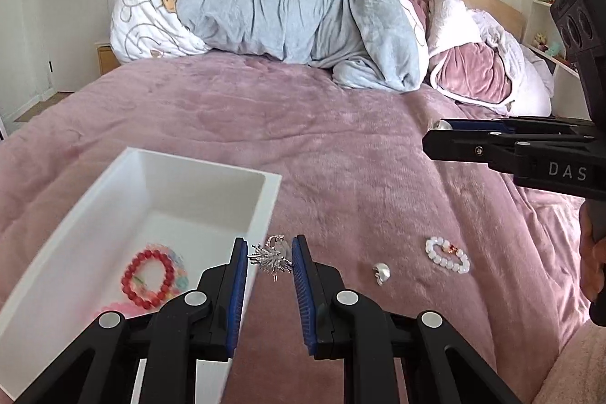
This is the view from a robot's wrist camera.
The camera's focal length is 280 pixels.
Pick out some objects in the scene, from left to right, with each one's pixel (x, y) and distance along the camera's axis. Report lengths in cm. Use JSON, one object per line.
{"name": "red bead bracelet", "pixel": [132, 285], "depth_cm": 26.6}
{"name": "white bead bracelet", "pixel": [441, 260], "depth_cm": 30.0}
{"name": "pink pillow", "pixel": [475, 71], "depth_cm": 75.8}

